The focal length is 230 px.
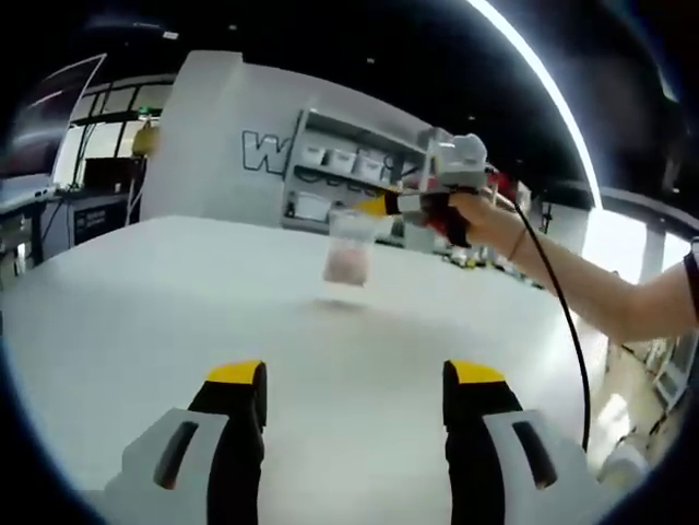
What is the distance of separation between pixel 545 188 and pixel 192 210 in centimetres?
633.9

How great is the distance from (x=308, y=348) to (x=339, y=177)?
8.707ft

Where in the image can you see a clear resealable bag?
(350, 249)

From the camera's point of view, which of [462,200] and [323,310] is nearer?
[462,200]

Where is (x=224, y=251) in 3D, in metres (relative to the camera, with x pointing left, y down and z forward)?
(0.323, -0.029, 0.514)

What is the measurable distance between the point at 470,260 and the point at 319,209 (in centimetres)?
176.7

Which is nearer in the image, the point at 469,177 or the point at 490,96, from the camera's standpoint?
the point at 469,177

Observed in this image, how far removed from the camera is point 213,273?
0.364 meters

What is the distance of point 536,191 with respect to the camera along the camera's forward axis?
3909 mm

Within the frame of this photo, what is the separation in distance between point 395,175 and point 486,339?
3043 mm

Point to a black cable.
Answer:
(570, 324)

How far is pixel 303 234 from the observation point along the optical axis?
1058mm

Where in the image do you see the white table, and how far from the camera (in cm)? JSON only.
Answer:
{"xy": [164, 306], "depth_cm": 21.9}

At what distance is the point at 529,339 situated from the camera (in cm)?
38.0

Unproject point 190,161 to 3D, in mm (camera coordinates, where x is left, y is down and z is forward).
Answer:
(1790, -1110, 1889)

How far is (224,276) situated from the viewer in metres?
0.370

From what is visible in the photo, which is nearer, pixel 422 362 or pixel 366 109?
pixel 422 362

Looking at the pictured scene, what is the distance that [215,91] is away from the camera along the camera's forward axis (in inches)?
68.19

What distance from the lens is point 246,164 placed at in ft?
7.615

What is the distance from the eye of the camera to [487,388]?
7.6 centimetres
